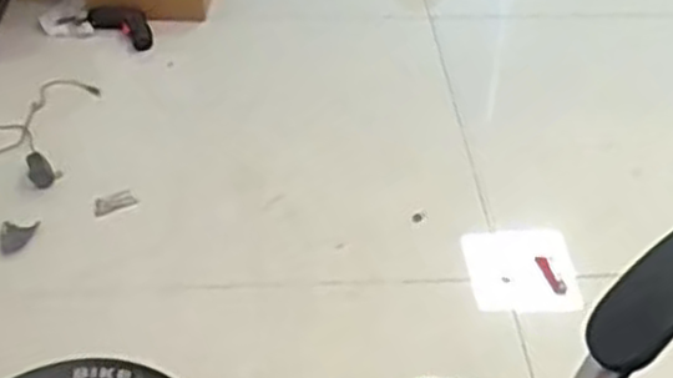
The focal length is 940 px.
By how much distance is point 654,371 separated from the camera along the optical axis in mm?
1392

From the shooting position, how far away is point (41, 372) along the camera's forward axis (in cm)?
118.1

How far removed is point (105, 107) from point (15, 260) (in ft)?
1.498

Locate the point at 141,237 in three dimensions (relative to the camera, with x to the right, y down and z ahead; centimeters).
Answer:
(-30.6, 7.6, 148.0)

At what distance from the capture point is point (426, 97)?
5.602ft

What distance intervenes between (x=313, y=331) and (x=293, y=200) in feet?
0.810

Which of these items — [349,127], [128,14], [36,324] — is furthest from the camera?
[128,14]

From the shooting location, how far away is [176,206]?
1550 mm

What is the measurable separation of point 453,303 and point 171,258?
43.4cm

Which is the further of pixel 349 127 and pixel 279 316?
pixel 349 127

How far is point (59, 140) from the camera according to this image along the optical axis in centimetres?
168.8

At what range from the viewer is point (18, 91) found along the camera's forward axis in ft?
5.829

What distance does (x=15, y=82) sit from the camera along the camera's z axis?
5.932 feet

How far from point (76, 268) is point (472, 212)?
622 mm

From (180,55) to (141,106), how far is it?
168 millimetres

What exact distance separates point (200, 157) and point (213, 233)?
214mm

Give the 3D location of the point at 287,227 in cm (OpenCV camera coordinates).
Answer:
(-7.9, 6.2, 150.9)

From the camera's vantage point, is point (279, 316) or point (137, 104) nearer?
point (279, 316)

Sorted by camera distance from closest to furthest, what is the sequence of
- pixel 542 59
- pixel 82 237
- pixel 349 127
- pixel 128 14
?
pixel 82 237 → pixel 349 127 → pixel 128 14 → pixel 542 59

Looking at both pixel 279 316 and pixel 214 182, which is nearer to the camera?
pixel 279 316

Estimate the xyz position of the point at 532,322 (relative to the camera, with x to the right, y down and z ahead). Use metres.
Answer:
(0.297, 0.202, 1.426)

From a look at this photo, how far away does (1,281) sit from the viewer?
1.385 m

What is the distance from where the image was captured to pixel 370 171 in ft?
5.289
